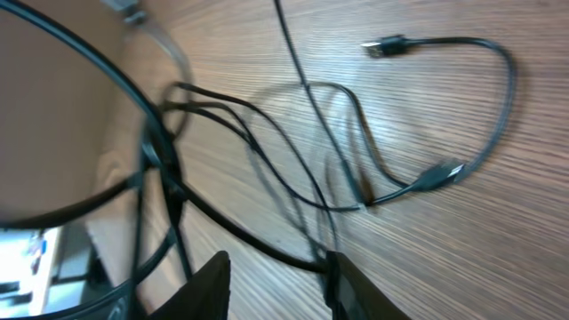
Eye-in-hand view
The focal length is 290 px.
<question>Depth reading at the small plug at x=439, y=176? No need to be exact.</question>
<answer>Roughly 18 cm from the viewpoint.</answer>
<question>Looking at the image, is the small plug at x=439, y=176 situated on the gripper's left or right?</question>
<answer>Going by the photo, right.</answer>
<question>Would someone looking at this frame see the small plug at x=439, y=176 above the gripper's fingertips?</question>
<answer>Yes.</answer>
